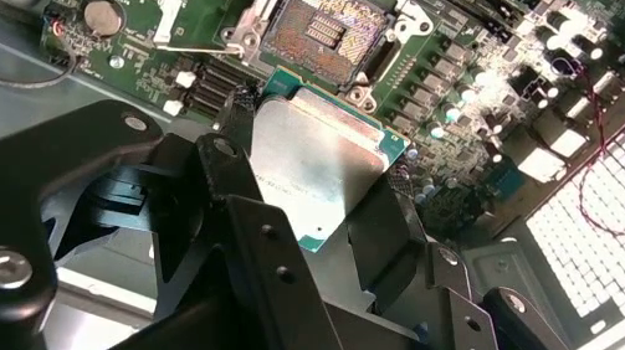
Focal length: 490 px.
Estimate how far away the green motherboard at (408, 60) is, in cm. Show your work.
Physical span ~ 30.3 cm
Edges: (82, 60), (610, 60)
Span in the image = 610 - 82 = 528 px
Depth = focal length * physical span / span in the image = 490 * 30.3 / 528 = 28.1 cm
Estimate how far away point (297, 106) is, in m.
0.15
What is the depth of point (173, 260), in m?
0.11
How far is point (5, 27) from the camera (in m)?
0.29
